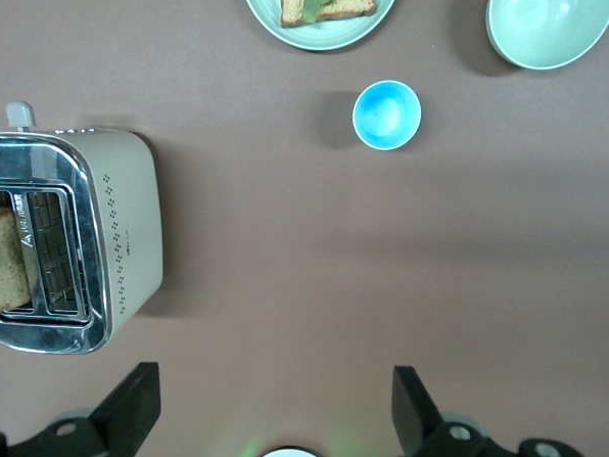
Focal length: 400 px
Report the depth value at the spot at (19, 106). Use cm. Roughly 42.4cm from the viewpoint.
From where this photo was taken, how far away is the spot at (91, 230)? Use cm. About 40.8cm from the camera.
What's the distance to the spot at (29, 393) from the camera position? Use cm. Roughly 68.6cm.
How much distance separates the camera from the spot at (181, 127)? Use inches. Roughly 21.7in from the viewpoint.
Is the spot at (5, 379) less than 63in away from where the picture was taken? Yep
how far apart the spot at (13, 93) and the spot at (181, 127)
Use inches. Close to 9.4in.
